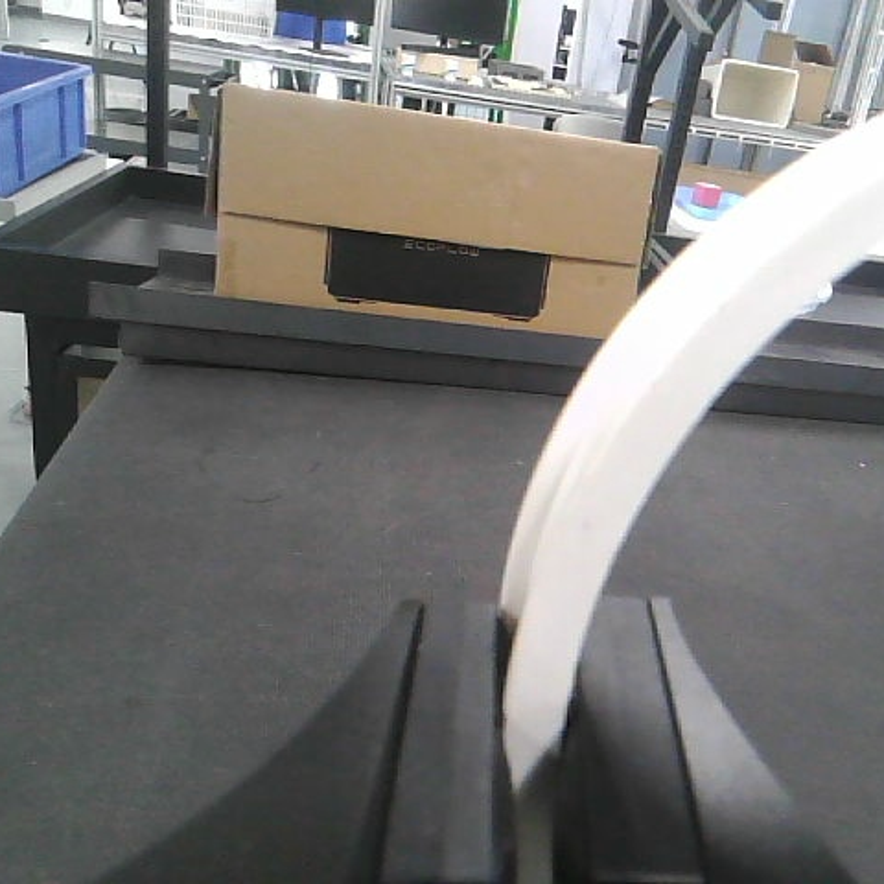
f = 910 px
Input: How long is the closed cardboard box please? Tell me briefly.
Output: Approximately 44.6 cm.
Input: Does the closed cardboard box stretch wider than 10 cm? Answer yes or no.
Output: yes
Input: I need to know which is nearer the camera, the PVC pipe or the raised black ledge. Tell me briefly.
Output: The nearer one is the PVC pipe.
